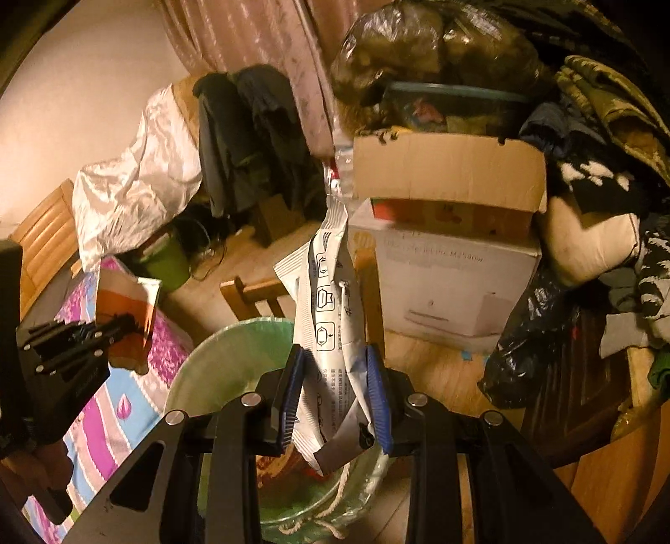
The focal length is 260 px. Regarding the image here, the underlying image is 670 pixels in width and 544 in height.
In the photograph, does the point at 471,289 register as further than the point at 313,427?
Yes

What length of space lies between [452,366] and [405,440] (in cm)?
81.9

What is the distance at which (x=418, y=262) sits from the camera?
627mm

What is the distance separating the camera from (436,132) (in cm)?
39.1

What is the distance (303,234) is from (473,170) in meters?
1.227

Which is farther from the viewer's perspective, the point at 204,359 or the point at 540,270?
the point at 540,270

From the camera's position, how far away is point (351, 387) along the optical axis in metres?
0.112

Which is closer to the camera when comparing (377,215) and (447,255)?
(447,255)

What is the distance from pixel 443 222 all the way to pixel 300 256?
0.499m

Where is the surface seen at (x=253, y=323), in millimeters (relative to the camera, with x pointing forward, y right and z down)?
(319, -104, 49)

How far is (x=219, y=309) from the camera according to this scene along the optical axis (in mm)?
1187

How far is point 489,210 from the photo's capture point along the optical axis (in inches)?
18.65

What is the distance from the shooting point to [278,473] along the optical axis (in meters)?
0.237

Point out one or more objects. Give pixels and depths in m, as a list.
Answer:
- white wrapper (331, 318): 0.121 m
- black plastic bag (528, 343): 0.457 m
- brown cardboard box (448, 168): 0.395 m
- white printer box (452, 285): 0.617 m
- paper bag (126, 301): 0.168 m

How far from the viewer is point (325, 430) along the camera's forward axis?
10.5cm

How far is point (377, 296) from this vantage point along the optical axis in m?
0.418

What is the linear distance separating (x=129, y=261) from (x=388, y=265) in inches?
53.16

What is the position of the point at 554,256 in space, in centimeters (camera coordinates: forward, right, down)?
(41.5, 49.0, -6.5)
